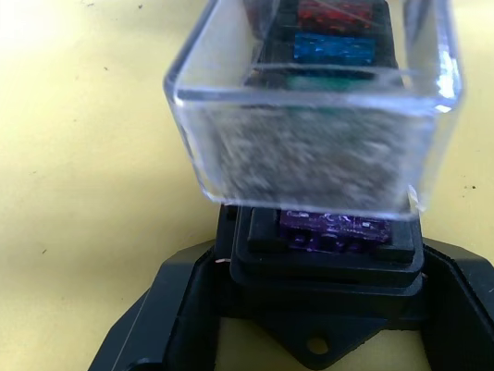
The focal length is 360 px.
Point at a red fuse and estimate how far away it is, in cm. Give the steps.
Pixel: (342, 16)
Endpoints: (298, 17), (371, 17)
Span in pixels = 371 - 298 = 73 px
Real span ≈ 1.9 cm
Depth = focal length × real span / span in pixels = 360 × 1.9 / 73 = 9.4 cm
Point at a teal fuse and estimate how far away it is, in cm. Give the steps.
Pixel: (314, 48)
Endpoints: (294, 47), (374, 51)
Span in pixels = √((374 - 294)² + (51 - 47)²) = 80 px
Real span ≈ 1.8 cm
Depth = focal length × real span / span in pixels = 360 × 1.8 / 80 = 8.1 cm
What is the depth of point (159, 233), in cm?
10.3
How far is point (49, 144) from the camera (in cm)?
12.4
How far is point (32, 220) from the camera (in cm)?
10.8
